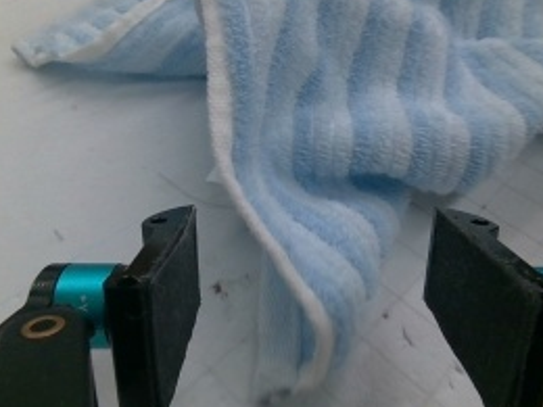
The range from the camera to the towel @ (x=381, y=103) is 15.8 cm.
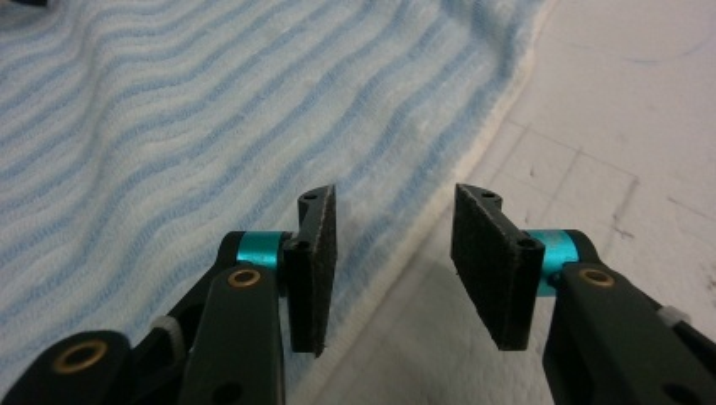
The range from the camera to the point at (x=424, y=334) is 10.1 cm.
